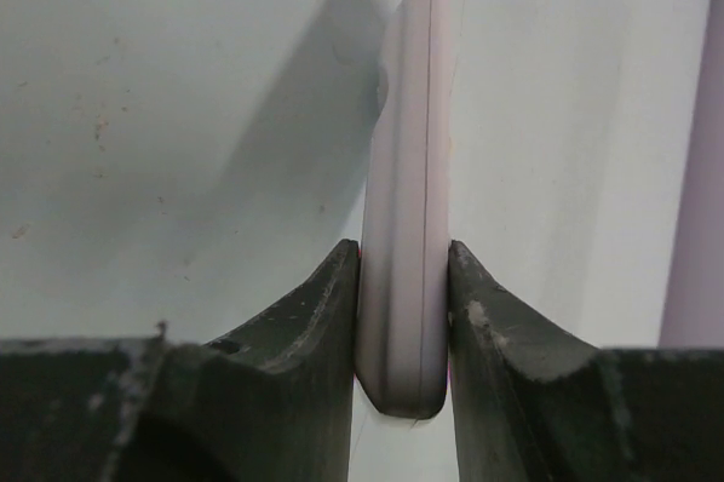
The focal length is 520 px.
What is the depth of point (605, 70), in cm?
38.3
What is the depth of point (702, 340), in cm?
55.4
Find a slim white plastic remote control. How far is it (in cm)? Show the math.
Position in the image: (404, 242)
Endpoints: (366, 204), (447, 205)
Size in pixels = √((447 − 366)² + (205 − 204)²) = 81 px
Physical size ≈ 2.1 cm
Depth = focal length × physical size / size in pixels = 520 × 2.1 / 81 = 13.5 cm
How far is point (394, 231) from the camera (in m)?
0.127
